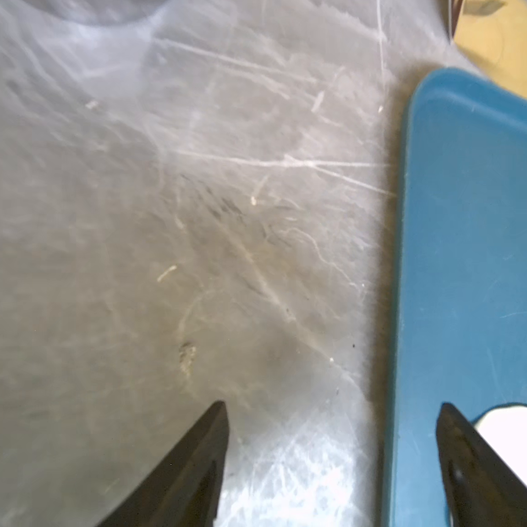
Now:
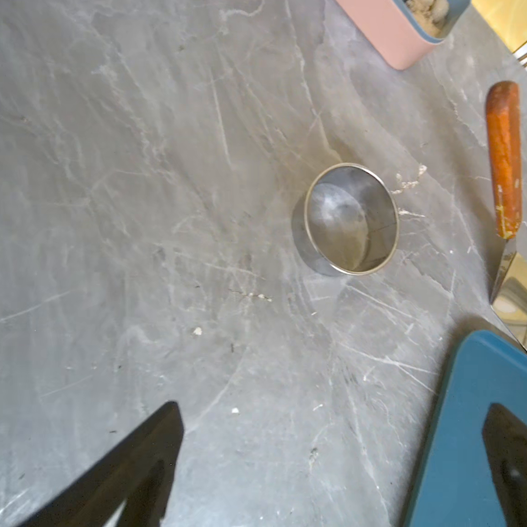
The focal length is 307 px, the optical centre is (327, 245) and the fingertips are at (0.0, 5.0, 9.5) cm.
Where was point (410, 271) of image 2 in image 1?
[291, 1]
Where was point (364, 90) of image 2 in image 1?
out of view
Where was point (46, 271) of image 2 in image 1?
out of view
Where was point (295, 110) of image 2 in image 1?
out of view
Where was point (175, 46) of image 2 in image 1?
out of view
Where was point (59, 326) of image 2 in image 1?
out of view
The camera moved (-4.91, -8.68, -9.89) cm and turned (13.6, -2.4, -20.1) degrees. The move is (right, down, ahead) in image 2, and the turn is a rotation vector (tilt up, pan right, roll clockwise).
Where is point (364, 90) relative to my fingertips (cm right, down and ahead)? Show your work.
Match in image 1: out of view, so can't triangulate
Estimated depth ≈ 26.6 cm
Right of the camera ≈ 3.1 cm
Down from the camera ≈ -12.6 cm
Offset = (right, down, depth) - fingertips = (3.1, -12.6, 26.6) - (0.0, 5.0, 9.5) = (3.1, -17.6, 17.1) cm
Would the fingertips close on that exact spot? no
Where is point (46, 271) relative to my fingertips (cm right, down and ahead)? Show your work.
Match in image 1: out of view, so can't triangulate
Estimated depth ≈ 15.9 cm
Right of the camera ≈ -14.6 cm
Down from the camera ≈ 1.2 cm
Offset = (right, down, depth) - fingertips = (-14.6, 1.2, 15.9) - (0.0, 5.0, 9.5) = (-14.6, -3.8, 6.4) cm
Would the fingertips close on that exact spot? no
